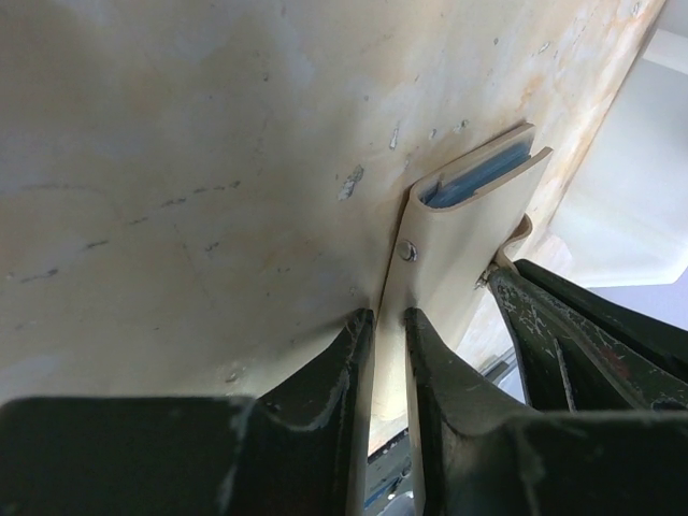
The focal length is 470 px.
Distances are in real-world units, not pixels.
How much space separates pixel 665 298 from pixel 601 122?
489 millimetres

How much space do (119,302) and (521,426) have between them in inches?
2.54

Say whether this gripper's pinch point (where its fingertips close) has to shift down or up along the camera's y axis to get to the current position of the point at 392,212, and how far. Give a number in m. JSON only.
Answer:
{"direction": "up", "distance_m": 0.032}

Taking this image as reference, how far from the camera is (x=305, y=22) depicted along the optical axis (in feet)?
0.233

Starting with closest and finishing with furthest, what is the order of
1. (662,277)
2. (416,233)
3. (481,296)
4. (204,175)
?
1. (204,175)
2. (416,233)
3. (481,296)
4. (662,277)

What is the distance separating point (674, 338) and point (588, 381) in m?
0.028

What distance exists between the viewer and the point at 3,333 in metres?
0.065

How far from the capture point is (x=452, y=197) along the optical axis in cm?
13.3

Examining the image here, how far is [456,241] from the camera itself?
140mm

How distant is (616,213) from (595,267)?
40 mm

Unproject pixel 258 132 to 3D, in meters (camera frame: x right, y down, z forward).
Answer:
(-0.014, -0.020, 0.077)

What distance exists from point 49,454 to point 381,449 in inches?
11.16

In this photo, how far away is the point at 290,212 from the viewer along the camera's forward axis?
9.4 centimetres

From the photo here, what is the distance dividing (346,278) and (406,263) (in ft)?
0.066

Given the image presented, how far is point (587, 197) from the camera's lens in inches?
10.63

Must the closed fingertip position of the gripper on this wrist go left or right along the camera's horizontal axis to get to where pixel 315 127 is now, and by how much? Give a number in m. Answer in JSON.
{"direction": "left", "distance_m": 0.019}

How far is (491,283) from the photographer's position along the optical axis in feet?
0.589

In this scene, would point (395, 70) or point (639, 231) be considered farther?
point (639, 231)

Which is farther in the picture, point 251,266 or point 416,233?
point 416,233

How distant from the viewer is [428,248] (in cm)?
13.0

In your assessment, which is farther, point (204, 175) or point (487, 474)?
point (204, 175)

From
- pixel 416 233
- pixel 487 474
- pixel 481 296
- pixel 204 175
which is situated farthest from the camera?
pixel 481 296

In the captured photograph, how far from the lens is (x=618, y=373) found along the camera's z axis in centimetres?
12.7

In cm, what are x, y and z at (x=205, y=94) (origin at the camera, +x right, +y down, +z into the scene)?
(-1.9, -2.3, 6.6)

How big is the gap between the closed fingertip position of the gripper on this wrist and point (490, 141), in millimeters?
67

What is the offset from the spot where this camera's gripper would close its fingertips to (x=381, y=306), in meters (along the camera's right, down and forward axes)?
(-0.001, -0.003, 0.006)

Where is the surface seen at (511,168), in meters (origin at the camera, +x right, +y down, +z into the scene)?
(0.057, -0.031, 0.154)
